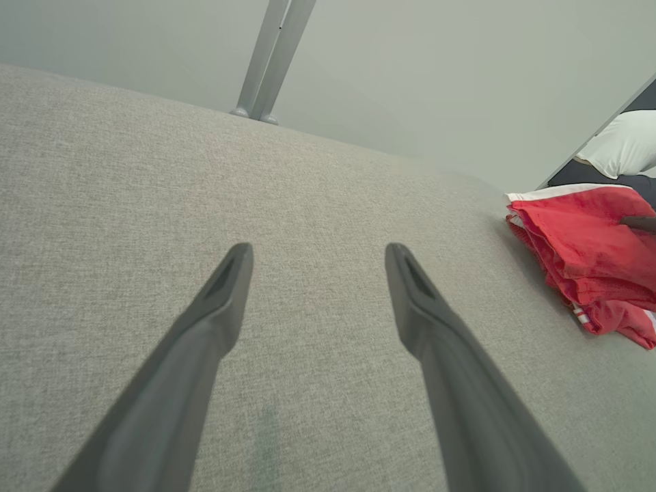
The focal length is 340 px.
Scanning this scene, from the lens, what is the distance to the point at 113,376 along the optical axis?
0.451 ft

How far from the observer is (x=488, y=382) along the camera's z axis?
0.212 feet

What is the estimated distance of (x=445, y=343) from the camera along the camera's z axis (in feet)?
0.24

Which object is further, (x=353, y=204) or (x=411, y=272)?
(x=353, y=204)

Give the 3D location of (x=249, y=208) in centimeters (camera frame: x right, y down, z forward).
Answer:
(-5.8, -2.9, 24.6)

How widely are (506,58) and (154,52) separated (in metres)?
0.73

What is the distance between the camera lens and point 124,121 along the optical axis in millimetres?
254

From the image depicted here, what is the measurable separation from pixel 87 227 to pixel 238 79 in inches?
20.44

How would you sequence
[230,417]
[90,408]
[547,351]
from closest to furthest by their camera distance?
[90,408] → [230,417] → [547,351]

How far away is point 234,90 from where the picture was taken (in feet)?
2.00

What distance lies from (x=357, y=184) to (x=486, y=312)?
173 mm

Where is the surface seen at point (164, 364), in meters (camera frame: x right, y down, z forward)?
(-0.031, 0.023, 0.062)

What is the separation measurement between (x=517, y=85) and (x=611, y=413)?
0.77m

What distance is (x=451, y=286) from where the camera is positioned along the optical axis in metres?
0.30

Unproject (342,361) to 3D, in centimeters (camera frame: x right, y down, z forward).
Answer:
(0.8, 6.7, 19.7)

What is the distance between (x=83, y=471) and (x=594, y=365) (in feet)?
1.42

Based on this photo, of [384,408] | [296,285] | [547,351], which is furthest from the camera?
[547,351]

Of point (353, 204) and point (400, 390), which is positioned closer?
point (400, 390)

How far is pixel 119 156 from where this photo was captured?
0.22 metres

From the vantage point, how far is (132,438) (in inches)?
2.03

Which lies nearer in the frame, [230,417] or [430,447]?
[230,417]

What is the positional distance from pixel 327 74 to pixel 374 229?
480 millimetres

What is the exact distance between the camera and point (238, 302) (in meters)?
0.08
